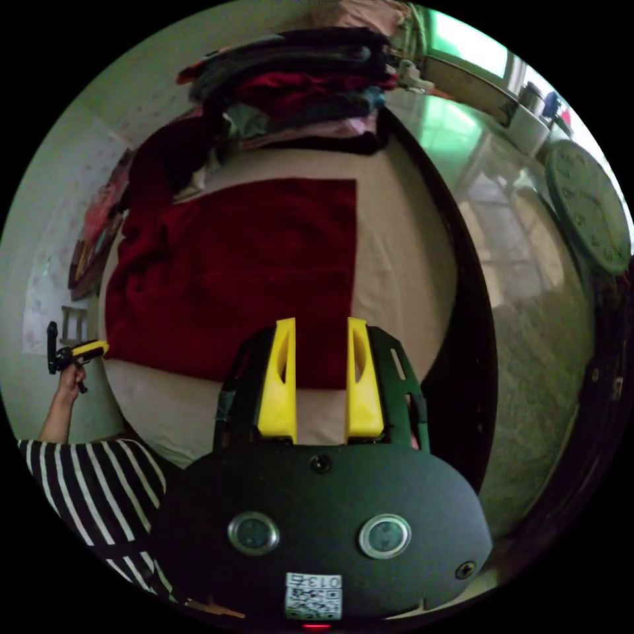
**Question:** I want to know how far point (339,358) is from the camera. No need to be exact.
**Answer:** 28 cm

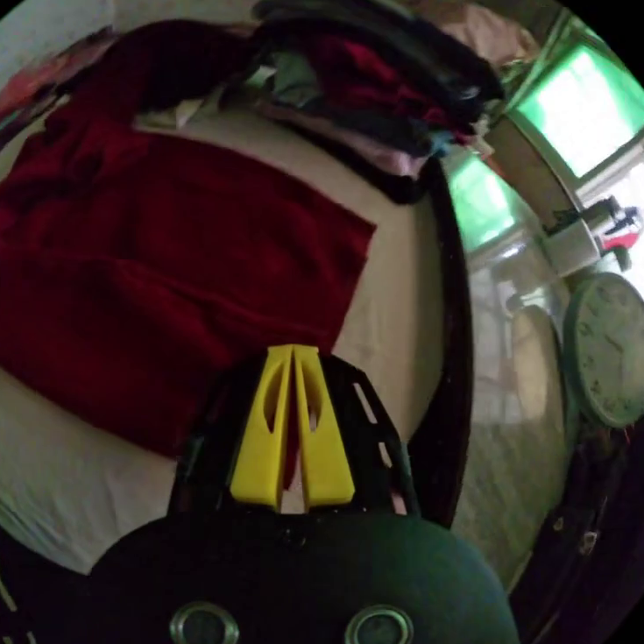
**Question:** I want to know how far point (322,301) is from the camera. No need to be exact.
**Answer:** 32 cm

